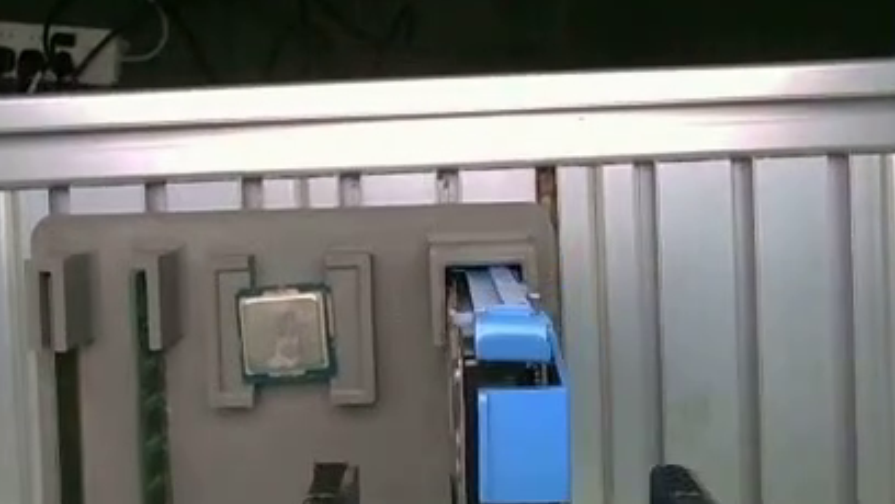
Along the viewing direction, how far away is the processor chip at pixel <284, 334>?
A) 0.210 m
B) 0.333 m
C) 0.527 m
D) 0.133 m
B
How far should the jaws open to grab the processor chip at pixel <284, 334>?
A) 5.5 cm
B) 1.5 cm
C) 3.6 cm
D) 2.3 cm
C
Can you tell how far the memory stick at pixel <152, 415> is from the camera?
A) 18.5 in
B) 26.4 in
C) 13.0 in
C
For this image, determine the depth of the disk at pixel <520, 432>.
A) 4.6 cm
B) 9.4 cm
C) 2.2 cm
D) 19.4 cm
D
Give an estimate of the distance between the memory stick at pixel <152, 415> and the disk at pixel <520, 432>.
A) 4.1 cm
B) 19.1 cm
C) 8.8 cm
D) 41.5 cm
B
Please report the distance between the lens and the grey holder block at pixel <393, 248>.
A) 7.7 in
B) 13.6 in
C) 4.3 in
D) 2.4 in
B
